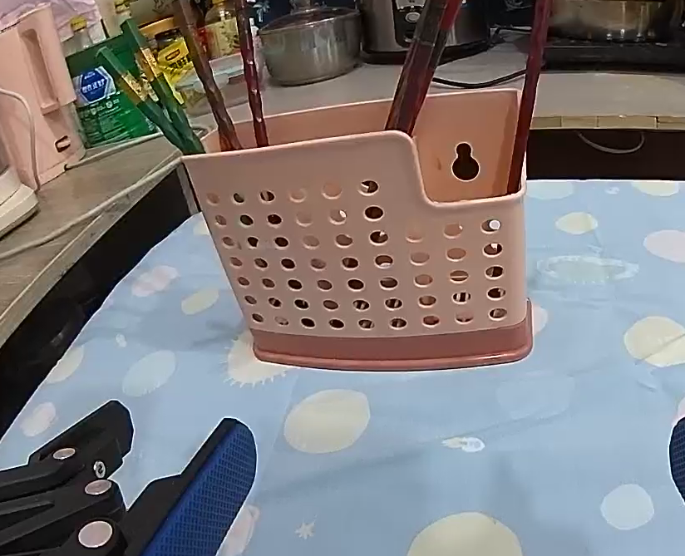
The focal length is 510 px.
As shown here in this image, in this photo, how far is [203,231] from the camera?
1.759 feet

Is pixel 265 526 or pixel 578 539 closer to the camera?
pixel 578 539

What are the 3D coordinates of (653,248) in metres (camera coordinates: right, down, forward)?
(0.231, -0.023, 0.336)

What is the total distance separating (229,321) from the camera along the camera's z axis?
39.1 centimetres

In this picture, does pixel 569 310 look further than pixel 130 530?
Yes

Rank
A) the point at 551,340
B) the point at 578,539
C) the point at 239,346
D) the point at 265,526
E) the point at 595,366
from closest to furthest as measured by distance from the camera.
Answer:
the point at 578,539 → the point at 265,526 → the point at 595,366 → the point at 551,340 → the point at 239,346

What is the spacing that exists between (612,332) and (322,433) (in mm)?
183

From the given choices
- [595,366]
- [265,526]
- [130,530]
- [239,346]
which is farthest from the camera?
[239,346]

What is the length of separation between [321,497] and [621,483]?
5.78 inches

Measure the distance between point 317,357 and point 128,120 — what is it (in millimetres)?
607

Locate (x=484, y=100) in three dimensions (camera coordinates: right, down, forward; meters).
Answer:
(0.074, -0.098, 0.263)

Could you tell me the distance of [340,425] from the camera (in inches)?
10.98

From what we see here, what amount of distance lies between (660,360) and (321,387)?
202mm

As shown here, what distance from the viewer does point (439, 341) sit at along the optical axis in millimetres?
292

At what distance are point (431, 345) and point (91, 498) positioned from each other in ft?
0.734

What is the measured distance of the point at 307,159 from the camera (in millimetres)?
245

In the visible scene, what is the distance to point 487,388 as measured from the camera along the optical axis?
0.898ft

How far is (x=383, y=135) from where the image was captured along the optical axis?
227mm

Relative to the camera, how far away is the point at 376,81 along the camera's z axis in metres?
0.784

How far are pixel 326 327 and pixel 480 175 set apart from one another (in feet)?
0.418

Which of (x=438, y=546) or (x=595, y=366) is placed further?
(x=595, y=366)

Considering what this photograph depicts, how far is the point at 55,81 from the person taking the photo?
0.594 m

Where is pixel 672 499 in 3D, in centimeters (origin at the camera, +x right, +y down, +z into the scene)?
(14.5, 10.4, 18.4)
